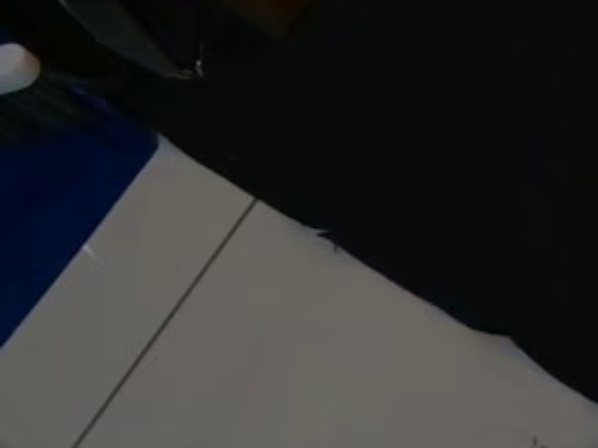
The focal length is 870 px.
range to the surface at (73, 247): 71.6 centimeters
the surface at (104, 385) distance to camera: 66.6 centimeters
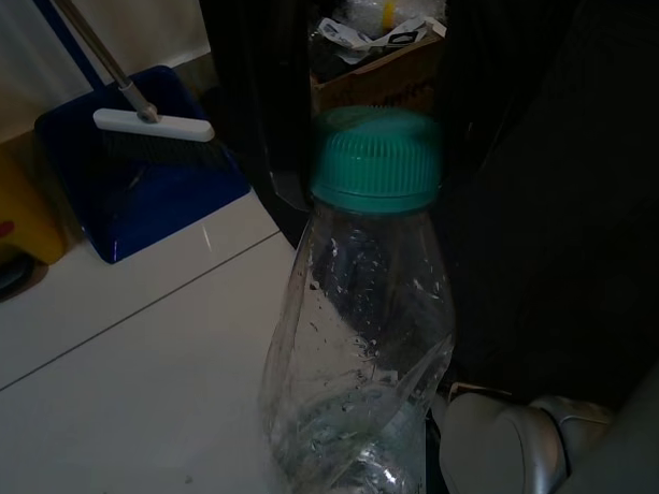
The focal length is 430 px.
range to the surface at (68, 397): 58.7 centimeters
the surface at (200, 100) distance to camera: 86.7 centimeters
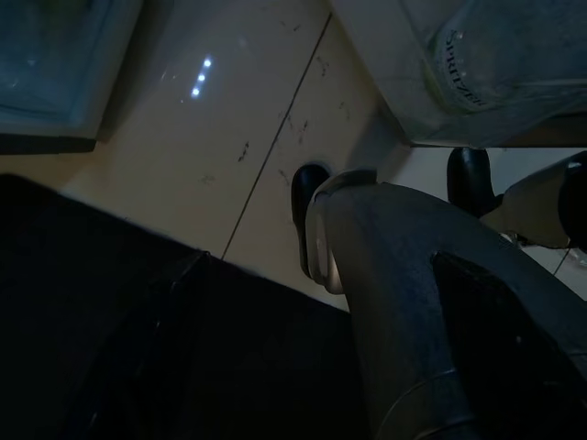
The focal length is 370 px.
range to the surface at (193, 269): 9.9 centimeters
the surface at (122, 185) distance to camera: 59.6 centimeters
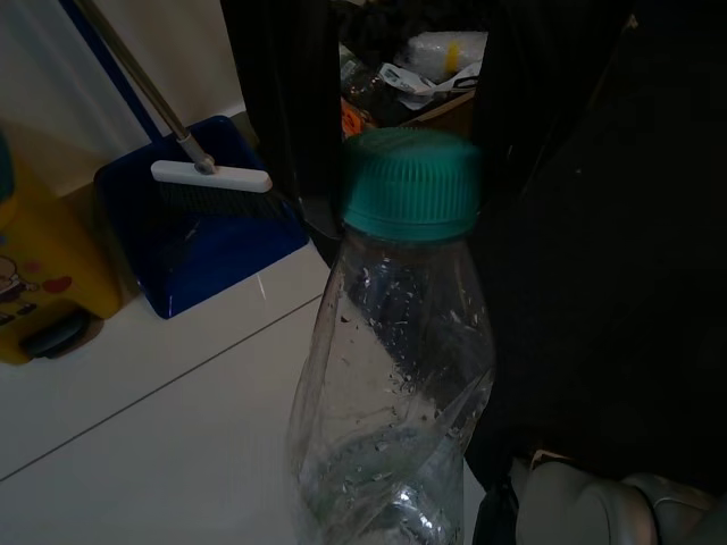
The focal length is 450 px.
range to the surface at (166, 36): 53.8 centimeters
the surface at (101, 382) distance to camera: 65.7 centimeters
